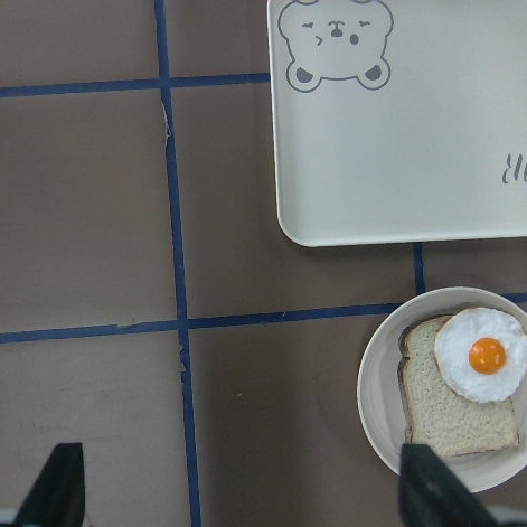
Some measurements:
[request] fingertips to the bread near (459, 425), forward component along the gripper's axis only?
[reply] 332mm or so.
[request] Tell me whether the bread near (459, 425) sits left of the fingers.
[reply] No
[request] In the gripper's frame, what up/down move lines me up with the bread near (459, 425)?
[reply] Move 131mm down.
